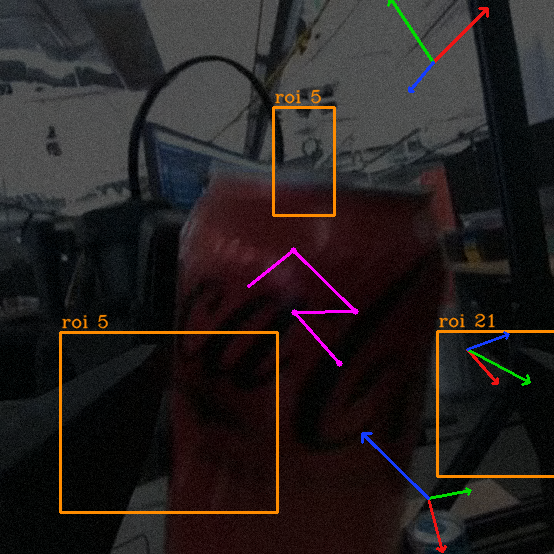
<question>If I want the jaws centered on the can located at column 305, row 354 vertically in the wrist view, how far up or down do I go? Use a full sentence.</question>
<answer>Viewed through the wrist-mounted camera, the can located at column 305, row 354 is displaced vertically from the gripper's boresight by 1.1 cm up.</answer>
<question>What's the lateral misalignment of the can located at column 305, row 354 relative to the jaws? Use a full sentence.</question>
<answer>Measured left/right from the fingertips, the can located at column 305, row 354 sits 0.8 cm left.</answer>
